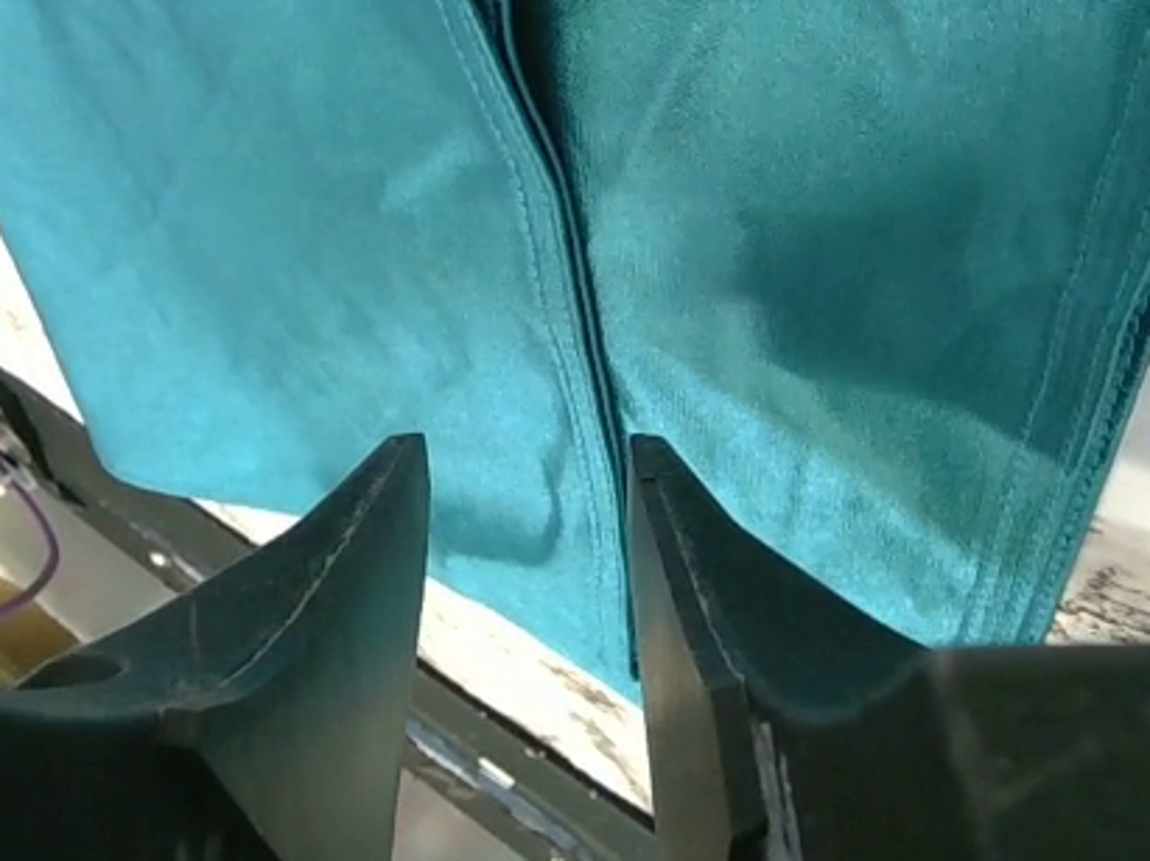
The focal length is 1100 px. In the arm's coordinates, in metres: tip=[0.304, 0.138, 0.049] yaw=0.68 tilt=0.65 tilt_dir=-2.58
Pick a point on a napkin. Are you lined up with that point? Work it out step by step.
Napkin: pixel (843, 60)
Spot straight below the gripper: (669, 309)
Gap right in the picture ≈ 0.021 m
Gap up in the picture ≈ 0.053 m
Picture right, in the arm's axes = (cos(yaw), sin(yaw)) = (cos(0.68), sin(0.68)) = (0.778, 0.629)
Picture up, in the arm's axes = (-sin(yaw), cos(yaw)) = (-0.629, 0.778)
Move = gap right × picture right + gap up × picture up = 0.021 × (0.778, 0.629) + 0.053 × (-0.629, 0.778) = (-0.017, 0.054) m
Goal = tip + move = (0.304, 0.138) + (-0.017, 0.054) = (0.287, 0.192) m
Length of the move = √((-0.017)² + 0.054²) = 0.057 m
Lined up (within 0.02 m)? 0.057 ≥ 0.02, so no
